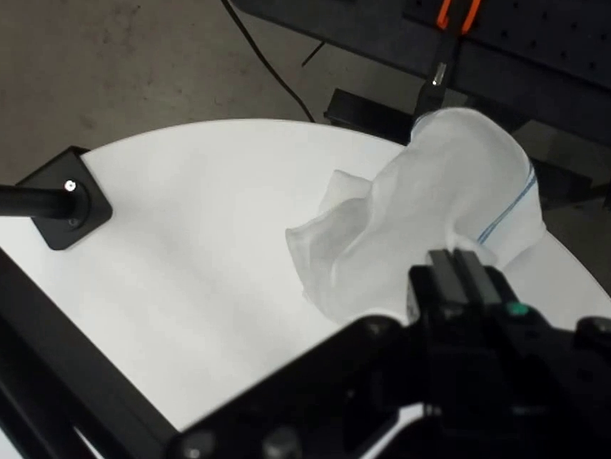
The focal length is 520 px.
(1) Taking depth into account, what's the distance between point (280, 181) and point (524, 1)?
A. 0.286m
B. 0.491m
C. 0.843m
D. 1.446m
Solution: A. 0.286m
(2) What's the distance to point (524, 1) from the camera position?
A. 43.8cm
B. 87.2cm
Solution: A. 43.8cm
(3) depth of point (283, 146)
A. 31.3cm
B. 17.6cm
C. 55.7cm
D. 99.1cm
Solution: C. 55.7cm
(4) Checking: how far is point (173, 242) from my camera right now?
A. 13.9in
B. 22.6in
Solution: B. 22.6in
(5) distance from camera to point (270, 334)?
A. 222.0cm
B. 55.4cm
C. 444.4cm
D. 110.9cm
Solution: B. 55.4cm
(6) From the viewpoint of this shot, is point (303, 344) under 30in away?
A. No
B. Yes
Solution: B. Yes
